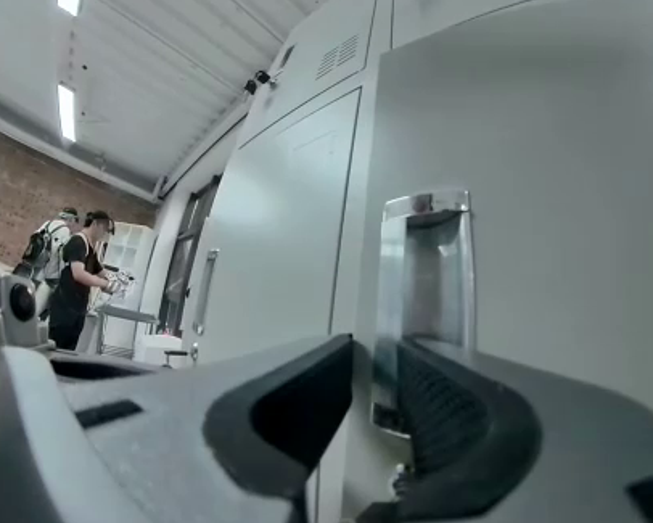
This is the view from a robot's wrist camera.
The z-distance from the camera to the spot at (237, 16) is 1.16 m.
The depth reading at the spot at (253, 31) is 1.28 m.
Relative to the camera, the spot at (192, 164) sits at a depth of 2.86 m.
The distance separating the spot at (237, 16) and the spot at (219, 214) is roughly 1.82 m.
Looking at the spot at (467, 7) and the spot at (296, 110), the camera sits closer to the spot at (467, 7).
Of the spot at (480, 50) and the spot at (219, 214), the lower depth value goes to the spot at (480, 50).
